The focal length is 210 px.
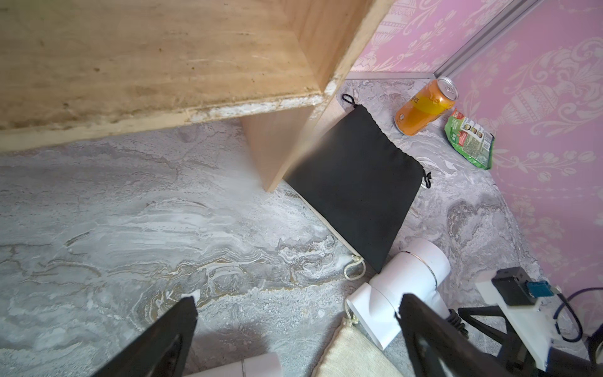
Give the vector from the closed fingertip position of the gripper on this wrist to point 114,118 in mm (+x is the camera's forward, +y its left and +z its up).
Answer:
(6, 88, 80)

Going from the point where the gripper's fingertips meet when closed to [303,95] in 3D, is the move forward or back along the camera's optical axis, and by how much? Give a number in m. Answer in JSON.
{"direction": "forward", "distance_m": 0.049}

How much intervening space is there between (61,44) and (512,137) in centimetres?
82.8

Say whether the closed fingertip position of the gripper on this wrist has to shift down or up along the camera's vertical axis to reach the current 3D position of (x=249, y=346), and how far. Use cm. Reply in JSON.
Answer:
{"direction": "down", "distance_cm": 14.0}

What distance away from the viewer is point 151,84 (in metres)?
0.111

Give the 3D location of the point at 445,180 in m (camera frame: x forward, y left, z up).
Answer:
(0.493, -0.342, 0.010)

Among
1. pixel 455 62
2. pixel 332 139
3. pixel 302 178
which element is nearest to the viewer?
pixel 302 178

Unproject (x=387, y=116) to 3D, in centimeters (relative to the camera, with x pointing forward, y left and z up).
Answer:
(50.0, -20.8, 15.2)

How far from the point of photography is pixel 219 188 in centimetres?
31.9

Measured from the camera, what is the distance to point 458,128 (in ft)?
1.822

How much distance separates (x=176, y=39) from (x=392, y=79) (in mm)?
589

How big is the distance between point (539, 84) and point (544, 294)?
0.534 metres

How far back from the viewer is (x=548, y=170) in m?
0.517

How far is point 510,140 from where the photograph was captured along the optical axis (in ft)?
1.865

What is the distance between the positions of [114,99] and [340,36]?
4.83 inches

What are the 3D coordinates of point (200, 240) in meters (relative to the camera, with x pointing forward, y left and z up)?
(0.288, 0.134, -0.071)

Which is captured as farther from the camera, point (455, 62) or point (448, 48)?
point (455, 62)

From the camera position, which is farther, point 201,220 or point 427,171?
point 427,171

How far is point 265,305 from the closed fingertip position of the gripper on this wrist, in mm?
223

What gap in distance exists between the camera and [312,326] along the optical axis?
0.982 feet

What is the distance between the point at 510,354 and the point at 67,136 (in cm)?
43.5

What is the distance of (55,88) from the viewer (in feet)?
0.315

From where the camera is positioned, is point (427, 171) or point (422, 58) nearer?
point (427, 171)

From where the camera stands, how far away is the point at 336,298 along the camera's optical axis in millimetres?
322

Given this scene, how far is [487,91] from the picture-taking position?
0.592 meters

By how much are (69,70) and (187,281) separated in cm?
23.8

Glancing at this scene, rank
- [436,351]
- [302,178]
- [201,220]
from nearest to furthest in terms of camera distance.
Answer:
[436,351] → [201,220] → [302,178]
